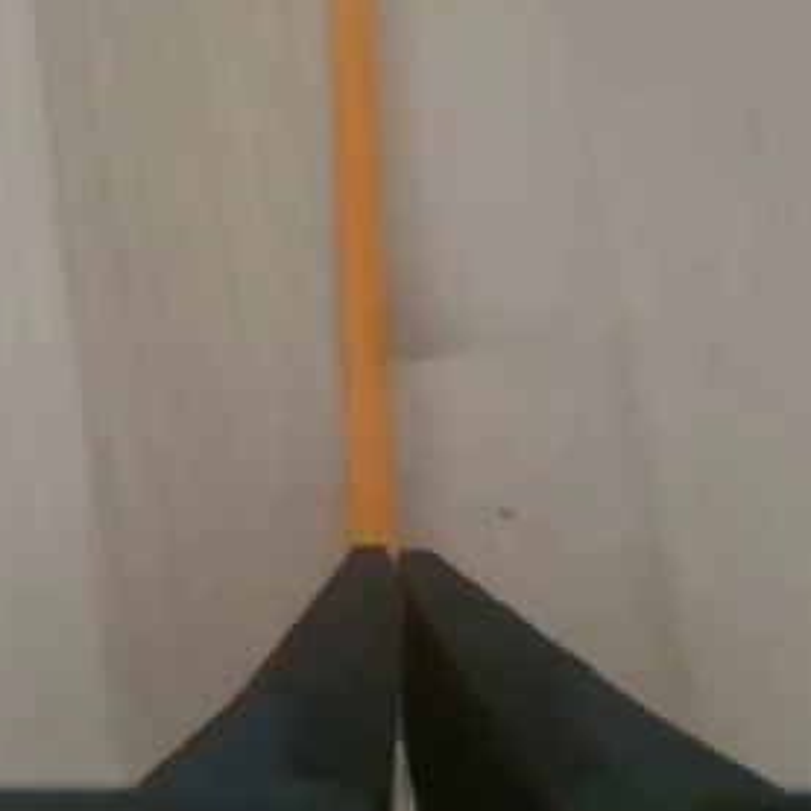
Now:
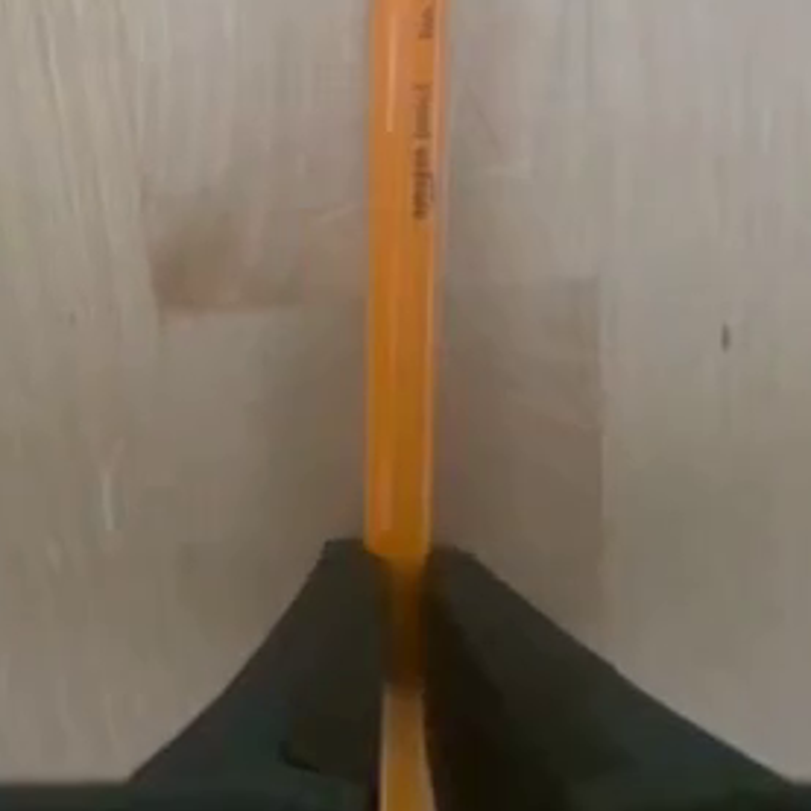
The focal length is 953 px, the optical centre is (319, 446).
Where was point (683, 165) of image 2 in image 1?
[708, 297]
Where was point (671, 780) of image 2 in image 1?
on the gripper
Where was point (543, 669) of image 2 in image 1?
on the gripper
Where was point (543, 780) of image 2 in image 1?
on the gripper
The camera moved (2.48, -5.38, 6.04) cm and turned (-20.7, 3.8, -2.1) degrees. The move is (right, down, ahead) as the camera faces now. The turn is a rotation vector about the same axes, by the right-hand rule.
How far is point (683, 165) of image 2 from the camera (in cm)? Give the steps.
Same point in image 1: (708, 297)
Lens distortion: small
With the camera's turn undone = (708, 297) rotated by (20.7, -3.8, 2.1) degrees = (693, -69)
Shift in y = -69 - 165 = -234 px
Pixels from centre = -69 - 446 = -515 px
Depth = (focal length × move down - pixels from centre × move ahead) / shift = (953 × (-5.38) - (-515) × 6.04) / (-234) = (-5127.14 - (-3110.6)) / (-234) = -2016.54 / (-234) = 8.6 cm
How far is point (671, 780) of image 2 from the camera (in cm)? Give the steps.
Same point in image 1: it moves with the camera, so can't triangulate
Depth by eye ≈ 6.0 cm
